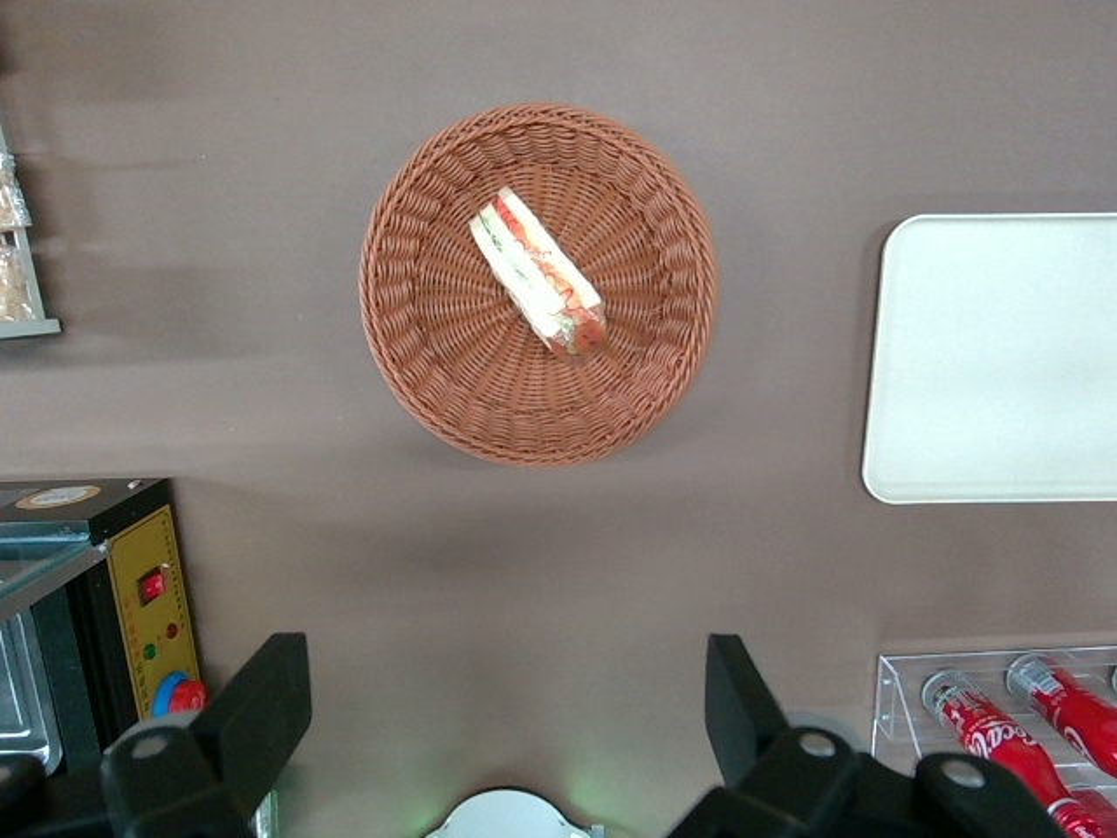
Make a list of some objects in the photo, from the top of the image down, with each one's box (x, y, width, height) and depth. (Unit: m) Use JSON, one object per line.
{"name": "brown wicker basket", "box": [360, 103, 356, 363], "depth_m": 0.606}
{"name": "gray rack", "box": [0, 127, 61, 212], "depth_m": 0.593}
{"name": "wrapped sandwich", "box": [469, 189, 137, 171], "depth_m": 0.491}
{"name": "white tray", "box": [862, 213, 255, 290], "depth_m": 0.622}
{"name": "packaged bread", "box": [0, 241, 35, 82], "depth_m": 0.591}
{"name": "black and yellow machine", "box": [0, 478, 204, 294], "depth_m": 0.540}
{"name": "clear plastic bin", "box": [871, 646, 246, 157], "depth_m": 0.711}
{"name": "red soda bottle", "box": [1007, 655, 110, 122], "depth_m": 0.609}
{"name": "red soda bottle", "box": [922, 670, 181, 168], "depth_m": 0.622}

